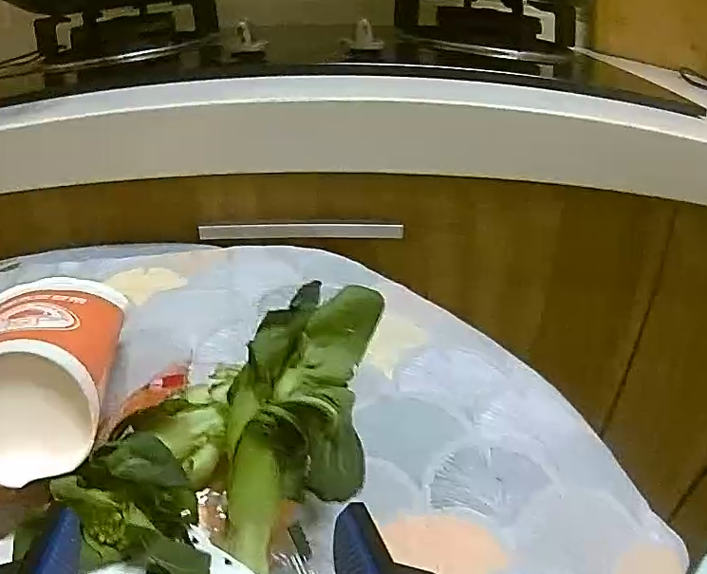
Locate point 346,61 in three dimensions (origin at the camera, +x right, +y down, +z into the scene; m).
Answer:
(0.002, -0.176, 0.434)

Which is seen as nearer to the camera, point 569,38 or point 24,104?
point 24,104

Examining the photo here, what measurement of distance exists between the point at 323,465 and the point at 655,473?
0.550 m

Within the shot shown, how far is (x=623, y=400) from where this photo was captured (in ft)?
1.678

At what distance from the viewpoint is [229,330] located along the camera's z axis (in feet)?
1.013

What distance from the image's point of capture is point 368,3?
841 millimetres

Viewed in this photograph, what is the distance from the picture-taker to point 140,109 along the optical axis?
0.350 meters

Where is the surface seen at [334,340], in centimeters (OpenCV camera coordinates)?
(-0.6, 1.8, 19.6)

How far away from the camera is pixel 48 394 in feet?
0.558

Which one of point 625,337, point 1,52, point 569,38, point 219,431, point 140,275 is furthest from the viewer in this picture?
point 1,52

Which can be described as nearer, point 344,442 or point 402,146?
point 344,442

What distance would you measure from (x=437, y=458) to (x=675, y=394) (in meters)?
0.390

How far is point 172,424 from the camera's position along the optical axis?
174 millimetres

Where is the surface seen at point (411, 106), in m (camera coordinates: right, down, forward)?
(0.041, -0.115, 0.362)

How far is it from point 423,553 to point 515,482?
5.5 centimetres

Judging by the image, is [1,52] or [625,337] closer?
[625,337]

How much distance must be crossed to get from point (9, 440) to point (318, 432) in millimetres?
101

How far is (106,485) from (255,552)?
51 mm

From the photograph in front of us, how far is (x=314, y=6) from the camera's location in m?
0.839

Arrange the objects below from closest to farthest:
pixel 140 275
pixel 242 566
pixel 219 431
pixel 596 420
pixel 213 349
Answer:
pixel 242 566, pixel 219 431, pixel 213 349, pixel 140 275, pixel 596 420

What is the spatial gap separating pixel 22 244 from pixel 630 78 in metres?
0.588

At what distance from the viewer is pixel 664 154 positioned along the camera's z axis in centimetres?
37.9

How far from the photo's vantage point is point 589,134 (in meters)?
0.373
